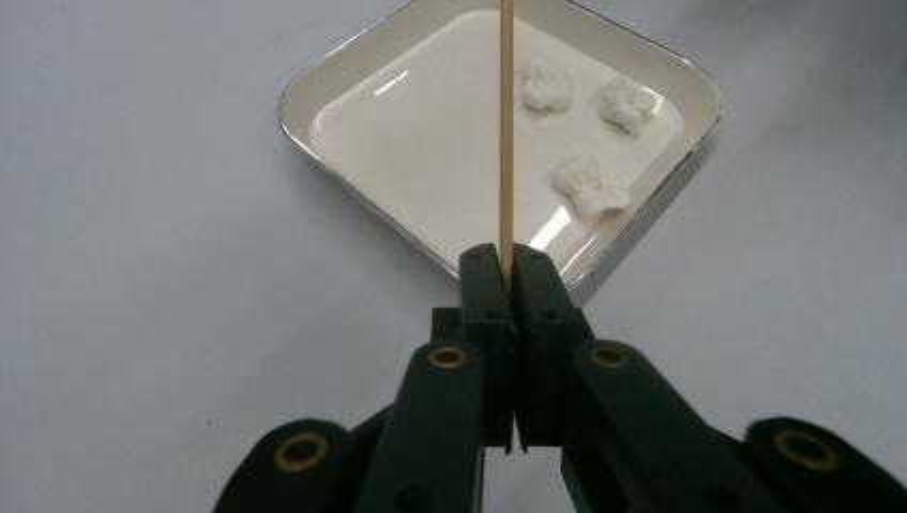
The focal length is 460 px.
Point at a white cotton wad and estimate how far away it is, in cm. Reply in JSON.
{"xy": [546, 80], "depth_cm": 21.4}
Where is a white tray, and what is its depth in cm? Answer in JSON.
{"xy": [388, 110], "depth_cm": 21.4}
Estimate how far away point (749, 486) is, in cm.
4.7
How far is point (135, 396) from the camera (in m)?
0.152
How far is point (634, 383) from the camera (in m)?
0.064
